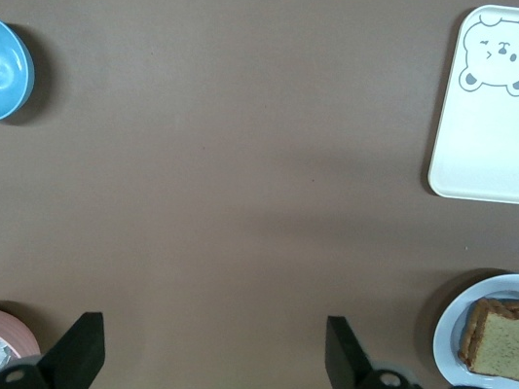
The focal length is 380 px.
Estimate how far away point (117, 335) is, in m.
0.612
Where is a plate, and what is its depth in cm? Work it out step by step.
Pixel: (491, 150)
Edges: (487, 200), (504, 7)
Apparent size = sqrt((504 - 487)**2 + (200 - 7)**2) = 194 px
Actual size ~ 27.2 cm
Depth = focal length * actual size / apparent size = 380 * 27.2 / 194 = 53.3 cm
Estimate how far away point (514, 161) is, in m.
0.559
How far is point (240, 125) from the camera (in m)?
0.540
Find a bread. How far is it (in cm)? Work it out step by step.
Pixel: (503, 344)
Edges: (502, 376), (513, 300)
Apparent size = sqrt((513 - 502)**2 + (376 - 300)**2) = 77 px
Actual size ~ 11.6 cm
Depth = focal length * actual size / apparent size = 380 * 11.6 / 77 = 57.2 cm
